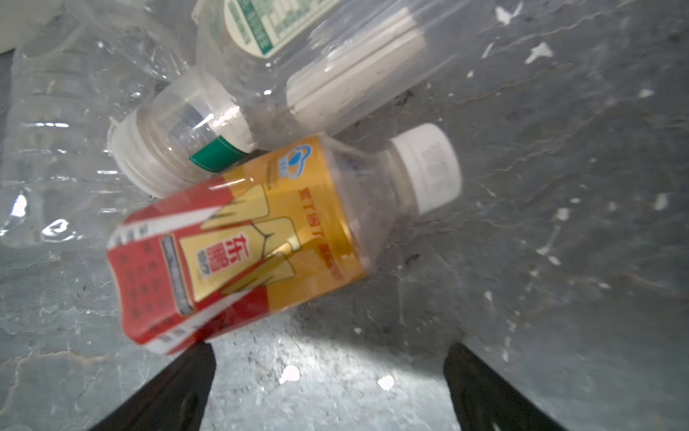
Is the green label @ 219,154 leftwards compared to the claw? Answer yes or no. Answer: Yes
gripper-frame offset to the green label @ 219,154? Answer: Left 4.9cm, up 6.1cm, forward 4.8cm
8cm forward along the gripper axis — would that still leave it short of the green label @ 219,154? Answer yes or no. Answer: No
